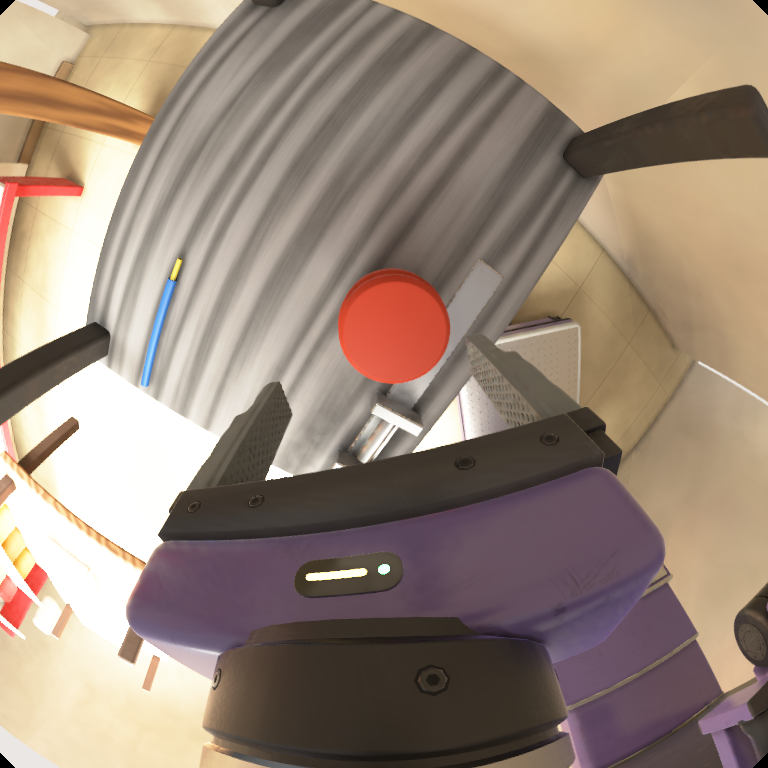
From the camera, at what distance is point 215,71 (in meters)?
0.237

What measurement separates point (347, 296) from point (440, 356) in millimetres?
108

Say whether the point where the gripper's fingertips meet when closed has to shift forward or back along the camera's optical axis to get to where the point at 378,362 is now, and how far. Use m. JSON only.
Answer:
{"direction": "forward", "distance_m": 0.117}

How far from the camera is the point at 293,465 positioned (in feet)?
1.591

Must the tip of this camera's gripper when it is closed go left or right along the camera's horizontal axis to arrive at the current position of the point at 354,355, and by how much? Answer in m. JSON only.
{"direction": "left", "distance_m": 0.022}

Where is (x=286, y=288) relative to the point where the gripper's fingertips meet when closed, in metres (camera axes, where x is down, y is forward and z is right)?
(-0.115, 0.189, -0.116)

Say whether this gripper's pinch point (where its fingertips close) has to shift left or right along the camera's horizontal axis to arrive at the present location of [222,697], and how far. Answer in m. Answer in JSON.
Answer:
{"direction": "left", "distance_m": 0.017}

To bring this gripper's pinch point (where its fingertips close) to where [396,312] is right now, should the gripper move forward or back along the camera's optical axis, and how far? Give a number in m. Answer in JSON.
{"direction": "forward", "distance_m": 0.098}

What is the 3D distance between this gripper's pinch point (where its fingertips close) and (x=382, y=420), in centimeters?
25.7

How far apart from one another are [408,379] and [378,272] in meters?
0.109

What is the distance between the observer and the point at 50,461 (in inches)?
58.25

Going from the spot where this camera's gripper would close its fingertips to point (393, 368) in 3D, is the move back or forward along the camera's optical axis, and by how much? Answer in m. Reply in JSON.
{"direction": "forward", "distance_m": 0.121}

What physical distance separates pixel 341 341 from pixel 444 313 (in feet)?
0.325

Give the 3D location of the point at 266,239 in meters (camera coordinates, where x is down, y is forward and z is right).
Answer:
(-0.177, 0.348, -0.144)

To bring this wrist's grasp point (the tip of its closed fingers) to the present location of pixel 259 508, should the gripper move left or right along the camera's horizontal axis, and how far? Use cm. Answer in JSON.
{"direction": "left", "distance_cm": 2.4}

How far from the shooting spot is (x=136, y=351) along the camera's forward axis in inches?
15.53

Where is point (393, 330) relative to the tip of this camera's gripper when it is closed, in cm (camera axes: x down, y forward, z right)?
(-4.5, 10.5, 1.4)

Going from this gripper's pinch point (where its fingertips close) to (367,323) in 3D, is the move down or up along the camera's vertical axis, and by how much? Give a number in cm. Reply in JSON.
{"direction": "up", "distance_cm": 5.1}

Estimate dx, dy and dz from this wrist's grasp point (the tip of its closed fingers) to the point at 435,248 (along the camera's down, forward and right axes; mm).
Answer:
(-160, 176, 68)

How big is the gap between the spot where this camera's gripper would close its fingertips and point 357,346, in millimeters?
116
